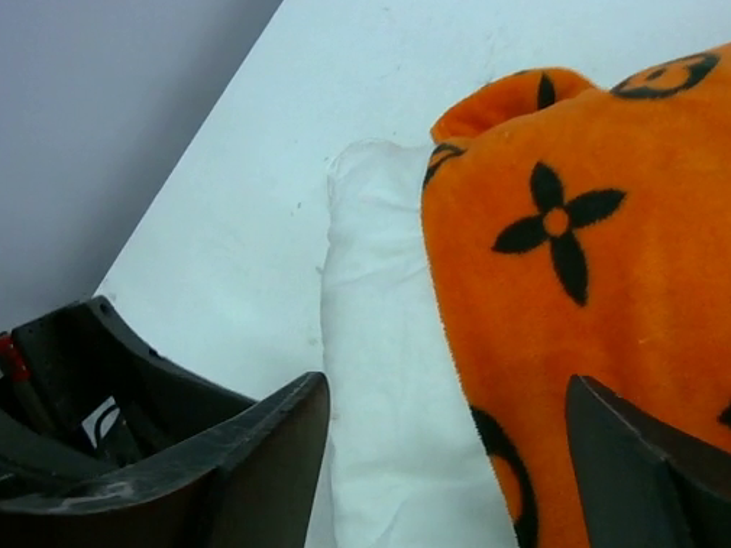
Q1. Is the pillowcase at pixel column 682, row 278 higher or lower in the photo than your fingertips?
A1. The pillowcase at pixel column 682, row 278 is higher in the photo.

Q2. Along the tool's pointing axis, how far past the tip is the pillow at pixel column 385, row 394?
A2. In the gripper's forward direction, the gap from the tips to the pillow at pixel column 385, row 394 measures 4.3 cm.

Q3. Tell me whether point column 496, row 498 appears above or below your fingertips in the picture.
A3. Point column 496, row 498 appears below the fingertips in the picture.

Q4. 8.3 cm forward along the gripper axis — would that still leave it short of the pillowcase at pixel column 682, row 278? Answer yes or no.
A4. no

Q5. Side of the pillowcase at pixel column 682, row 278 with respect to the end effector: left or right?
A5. To bring the tool in line with the pillowcase at pixel column 682, row 278, nudge it right.

